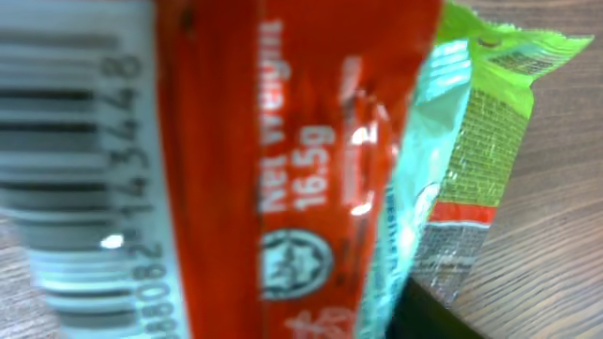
If a divider were set up midway between the white barcode label at <99, 53> and the green packet at <515, 55>, which compartment would the green packet at <515, 55> end up in, from the camera's view: right or left?
=> Right.
If an outpainting tool extended the scene outward past the green packet at <515, 55>, away from the white barcode label at <99, 53>, which border would grow, left or right?
=> Right.
At a constant speed, which of the green packet at <515, 55> or the white barcode label at <99, 53> would the camera reach later if heading straight for it?
=> The green packet.
Suppose the lens is sharp at the distance of the green packet at <515, 55>. Is the white barcode label at <99, 53> blurry from being behind the focus or in front of the focus?
=> In front of the focus.
